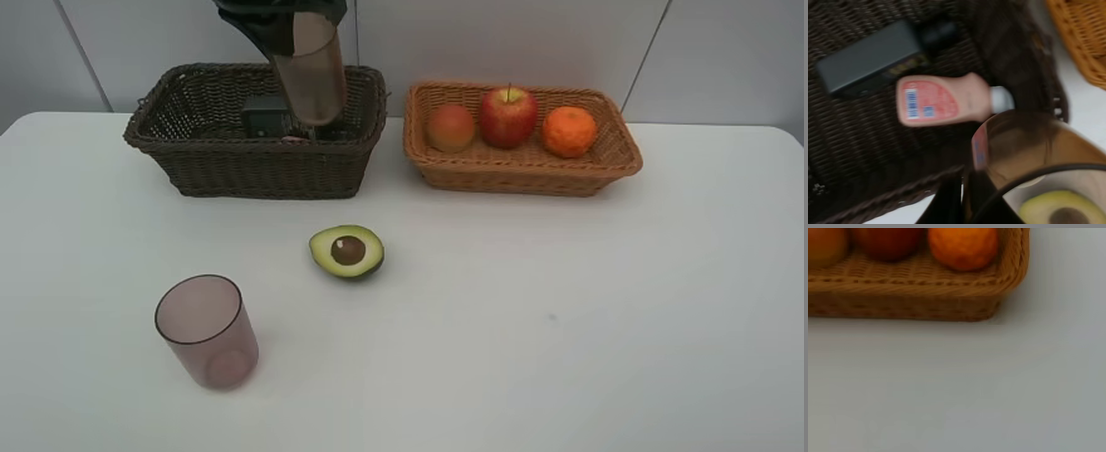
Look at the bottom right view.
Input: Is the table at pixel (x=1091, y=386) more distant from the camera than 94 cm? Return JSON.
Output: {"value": false}
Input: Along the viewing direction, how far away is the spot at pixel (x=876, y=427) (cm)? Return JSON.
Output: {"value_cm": 47.8}
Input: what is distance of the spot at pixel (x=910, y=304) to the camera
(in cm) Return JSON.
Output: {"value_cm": 54.3}
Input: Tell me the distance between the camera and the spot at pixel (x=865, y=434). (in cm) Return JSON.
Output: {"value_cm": 47.3}
